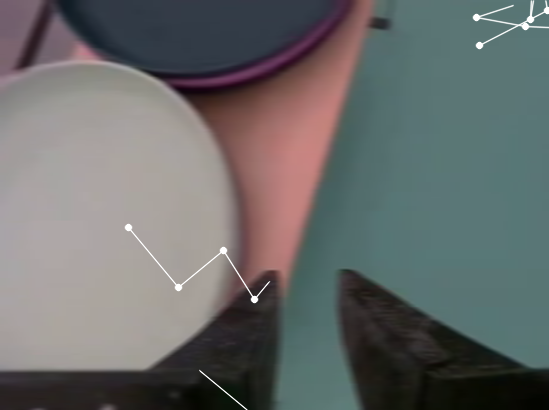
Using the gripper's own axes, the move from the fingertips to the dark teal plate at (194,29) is 6.3 cm to the left, 8.4 cm up and 16.2 cm forward.
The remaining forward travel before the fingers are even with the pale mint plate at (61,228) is 11.8 cm.
